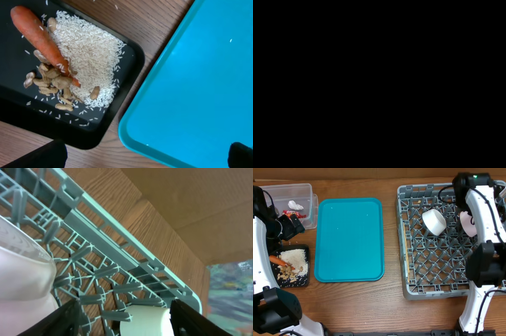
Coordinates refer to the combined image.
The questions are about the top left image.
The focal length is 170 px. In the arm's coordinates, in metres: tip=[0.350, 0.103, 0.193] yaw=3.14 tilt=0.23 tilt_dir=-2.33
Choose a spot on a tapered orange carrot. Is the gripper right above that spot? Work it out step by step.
Tapered orange carrot: pixel (39, 40)
Spot straight below the gripper: (128, 76)
Error right in the image: about -0.118 m
Error up in the image: about 0.055 m
Image right, in the arm's axes = (cos(yaw), sin(yaw)) = (cos(3.14), sin(3.14)) = (-1.000, 0.002)
Image up, in the arm's axes = (-sin(yaw), cos(yaw)) = (-0.002, -1.000)
Move = error right * image right + error up * image up = -0.118 * (-1.000, 0.002) + 0.055 * (-0.002, -1.000) = (0.118, -0.055) m
New position = tip + move = (0.350, 0.103) + (0.118, -0.055) = (0.468, 0.048) m
Length of the move = sqrt(0.118^2 + (-0.055)^2) = 0.130 m
Lined up (within 0.02 m)? 0.130 >= 0.02, so no
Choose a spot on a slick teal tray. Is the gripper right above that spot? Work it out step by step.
Slick teal tray: pixel (231, 72)
Spot straight below the gripper: (128, 76)
Error right in the image: about 0.184 m
Error up in the image: about 0.001 m
Image right, in the arm's axes = (cos(yaw), sin(yaw)) = (cos(3.14), sin(3.14)) = (-1.000, 0.002)
Image up, in the arm's axes = (-sin(yaw), cos(yaw)) = (-0.002, -1.000)
Move = error right * image right + error up * image up = 0.184 * (-1.000, 0.002) + 0.001 * (-0.002, -1.000) = (-0.184, -0.001) m
New position = tip + move = (0.350, 0.103) + (-0.184, -0.001) = (0.166, 0.102) m
Length of the move = sqrt((-0.184)^2 + (-0.001)^2) = 0.184 m
Lined up (within 0.02 m)? 0.184 >= 0.02, so no
